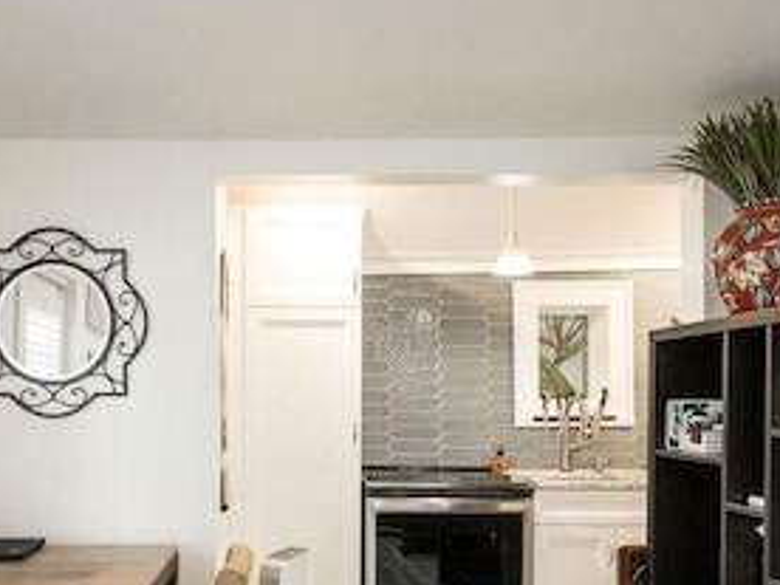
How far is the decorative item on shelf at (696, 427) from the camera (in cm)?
305.9
